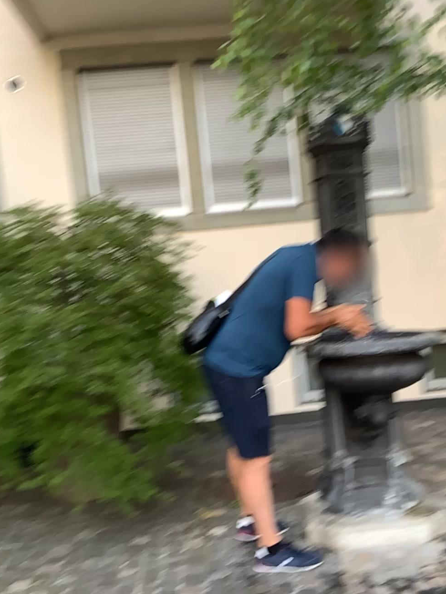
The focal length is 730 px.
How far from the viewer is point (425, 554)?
3272 mm

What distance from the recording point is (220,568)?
3.38 m

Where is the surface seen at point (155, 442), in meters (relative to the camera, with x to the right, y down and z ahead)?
(-0.39, 0.85, 4.24)

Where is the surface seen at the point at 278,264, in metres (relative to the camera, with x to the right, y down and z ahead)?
(0.24, -0.14, 3.16)

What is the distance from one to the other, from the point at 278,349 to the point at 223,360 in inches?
10.1

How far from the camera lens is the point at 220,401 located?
3.31 meters

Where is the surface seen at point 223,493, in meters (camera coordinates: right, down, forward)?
(0.00, 1.21, 4.46)

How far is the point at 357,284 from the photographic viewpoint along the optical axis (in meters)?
3.58

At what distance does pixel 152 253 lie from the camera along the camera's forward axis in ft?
14.5

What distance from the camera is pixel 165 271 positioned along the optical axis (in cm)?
438

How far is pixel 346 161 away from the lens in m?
3.63

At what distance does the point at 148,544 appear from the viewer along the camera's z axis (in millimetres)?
3781

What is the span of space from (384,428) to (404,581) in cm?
76

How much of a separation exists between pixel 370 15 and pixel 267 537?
2.31 m

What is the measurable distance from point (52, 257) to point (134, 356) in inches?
27.9

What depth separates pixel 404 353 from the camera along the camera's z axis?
3157 mm
